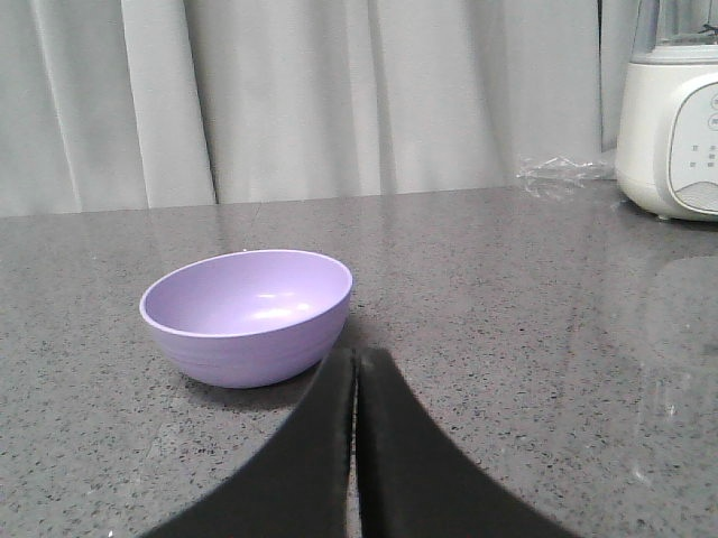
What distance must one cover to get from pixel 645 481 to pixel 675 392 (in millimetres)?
84

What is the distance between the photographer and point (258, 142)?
2.568 feet

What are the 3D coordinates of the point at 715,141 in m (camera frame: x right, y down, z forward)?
(0.342, -0.106, 0.537)

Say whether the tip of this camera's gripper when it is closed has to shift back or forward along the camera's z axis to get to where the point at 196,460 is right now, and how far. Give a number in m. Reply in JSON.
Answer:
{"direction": "forward", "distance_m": 0.173}

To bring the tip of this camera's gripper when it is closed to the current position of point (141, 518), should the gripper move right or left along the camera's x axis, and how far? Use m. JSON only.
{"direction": "left", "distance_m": 0.099}

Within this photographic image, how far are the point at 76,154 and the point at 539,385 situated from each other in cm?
67.9

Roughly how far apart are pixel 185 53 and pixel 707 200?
2.044ft

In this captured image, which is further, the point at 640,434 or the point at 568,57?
the point at 568,57

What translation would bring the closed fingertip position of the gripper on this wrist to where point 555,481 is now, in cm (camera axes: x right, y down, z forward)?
(9.4, 7.9, 14.6)

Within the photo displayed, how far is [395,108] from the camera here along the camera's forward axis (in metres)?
0.781

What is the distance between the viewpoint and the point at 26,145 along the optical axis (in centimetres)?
76.4

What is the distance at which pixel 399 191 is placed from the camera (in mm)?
807

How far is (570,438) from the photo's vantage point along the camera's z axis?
11.58 inches

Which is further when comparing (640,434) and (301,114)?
(301,114)

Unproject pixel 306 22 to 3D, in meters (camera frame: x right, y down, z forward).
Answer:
(-0.065, -0.300, 0.731)

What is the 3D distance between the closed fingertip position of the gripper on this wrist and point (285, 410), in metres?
0.221

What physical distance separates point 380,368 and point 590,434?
9.34 inches

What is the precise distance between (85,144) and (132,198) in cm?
9.3

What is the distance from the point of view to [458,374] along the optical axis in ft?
1.163

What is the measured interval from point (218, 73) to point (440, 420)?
0.602 metres

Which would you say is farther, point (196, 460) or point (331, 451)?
point (196, 460)

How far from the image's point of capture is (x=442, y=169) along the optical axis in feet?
2.636

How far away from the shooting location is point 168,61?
71.9 cm

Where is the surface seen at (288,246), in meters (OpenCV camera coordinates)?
(-0.074, -0.007, 0.607)

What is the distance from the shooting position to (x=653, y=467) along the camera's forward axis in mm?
272

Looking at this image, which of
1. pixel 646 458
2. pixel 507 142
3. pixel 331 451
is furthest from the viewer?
pixel 507 142

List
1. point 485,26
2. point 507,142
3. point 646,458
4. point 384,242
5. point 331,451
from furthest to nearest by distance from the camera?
point 507,142
point 485,26
point 384,242
point 646,458
point 331,451
